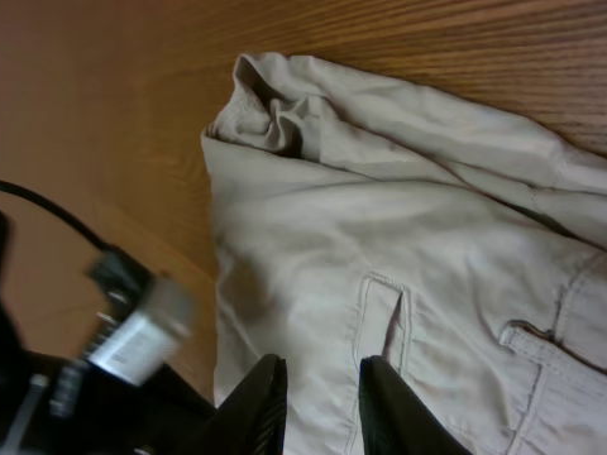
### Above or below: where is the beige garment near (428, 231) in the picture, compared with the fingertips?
The beige garment near (428, 231) appears above the fingertips in the picture.

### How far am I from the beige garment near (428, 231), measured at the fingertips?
The beige garment near (428, 231) is 0.099 meters away.

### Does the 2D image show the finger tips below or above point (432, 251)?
The finger tips appear below point (432, 251) in the 2D image.

